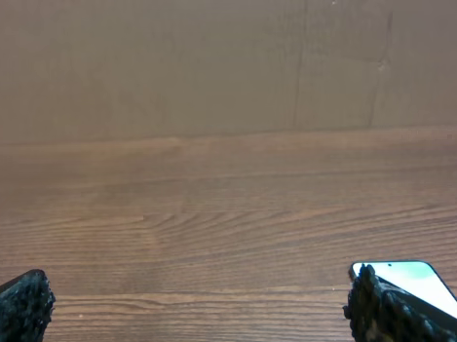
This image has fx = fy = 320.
the phone axial distance ahead of gripper: 14.9 centimeters
lateral move to align with the phone: Right 19.1 centimeters
